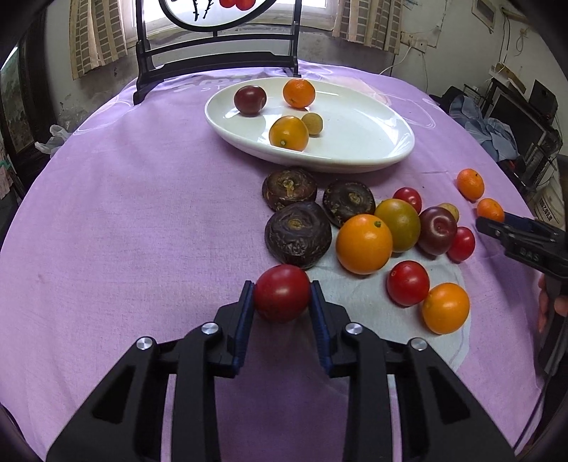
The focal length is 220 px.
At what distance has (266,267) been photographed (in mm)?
140

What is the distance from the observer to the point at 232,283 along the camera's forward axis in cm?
13.1

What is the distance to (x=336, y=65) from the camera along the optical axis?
2.766ft

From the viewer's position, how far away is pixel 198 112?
262mm

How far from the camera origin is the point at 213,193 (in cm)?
17.3

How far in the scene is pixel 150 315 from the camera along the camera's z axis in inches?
4.45

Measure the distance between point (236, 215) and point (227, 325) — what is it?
0.313ft

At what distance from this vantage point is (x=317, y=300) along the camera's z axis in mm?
100

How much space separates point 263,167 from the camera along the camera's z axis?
7.68 inches

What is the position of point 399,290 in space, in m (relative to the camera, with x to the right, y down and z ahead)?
(0.073, 0.034, 0.116)

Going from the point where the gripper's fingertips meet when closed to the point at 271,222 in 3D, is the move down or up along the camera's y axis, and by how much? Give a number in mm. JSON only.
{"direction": "up", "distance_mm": 42}

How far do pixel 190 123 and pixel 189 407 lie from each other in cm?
29.4

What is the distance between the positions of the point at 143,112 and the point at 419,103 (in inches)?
23.07

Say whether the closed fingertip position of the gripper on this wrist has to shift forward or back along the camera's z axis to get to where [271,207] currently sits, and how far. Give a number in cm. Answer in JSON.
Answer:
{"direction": "forward", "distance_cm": 3.3}

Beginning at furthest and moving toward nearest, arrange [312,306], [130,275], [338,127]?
[338,127] → [130,275] → [312,306]

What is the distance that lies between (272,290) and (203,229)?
0.254 feet

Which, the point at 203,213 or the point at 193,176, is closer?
the point at 203,213

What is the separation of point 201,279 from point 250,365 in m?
0.06

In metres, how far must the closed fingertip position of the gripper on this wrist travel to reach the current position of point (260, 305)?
0.03

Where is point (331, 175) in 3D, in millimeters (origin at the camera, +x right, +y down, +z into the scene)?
(47, -55, 195)

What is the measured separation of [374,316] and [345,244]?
0.168 feet

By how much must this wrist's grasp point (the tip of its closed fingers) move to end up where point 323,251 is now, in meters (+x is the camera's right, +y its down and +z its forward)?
(0.026, -0.024, 0.001)

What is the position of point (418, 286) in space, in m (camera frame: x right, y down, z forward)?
(0.085, 0.033, 0.113)

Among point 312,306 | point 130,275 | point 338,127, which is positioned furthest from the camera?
point 338,127

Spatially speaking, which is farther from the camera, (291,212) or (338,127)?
(338,127)

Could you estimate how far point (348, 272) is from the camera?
0.462 ft
